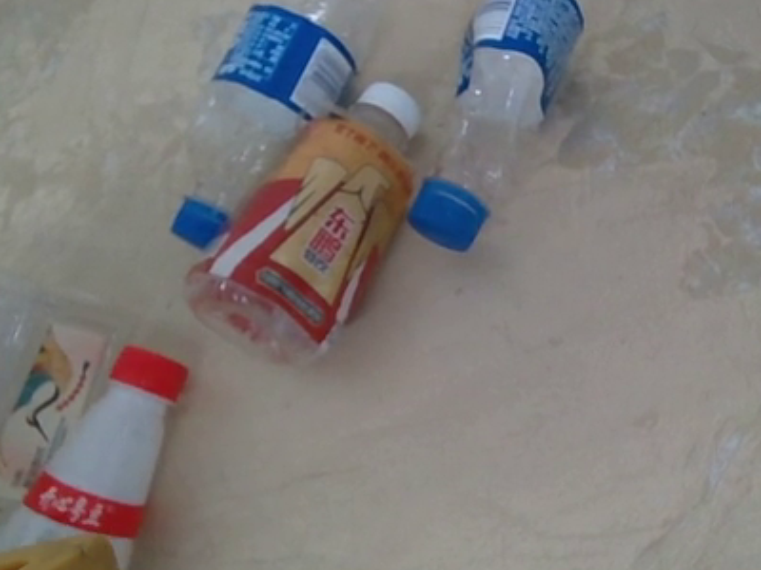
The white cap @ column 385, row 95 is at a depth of 34.3 centimeters.
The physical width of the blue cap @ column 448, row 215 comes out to 2.8 centimeters.
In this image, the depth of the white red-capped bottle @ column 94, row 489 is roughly 30.4 centimeters.
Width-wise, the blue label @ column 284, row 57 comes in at 5.2 centimeters.
